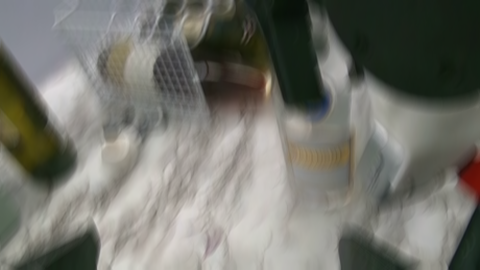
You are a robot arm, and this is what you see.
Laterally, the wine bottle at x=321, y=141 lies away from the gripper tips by eight centimetres to the right.
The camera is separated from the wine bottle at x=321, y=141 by thirty-six centimetres.
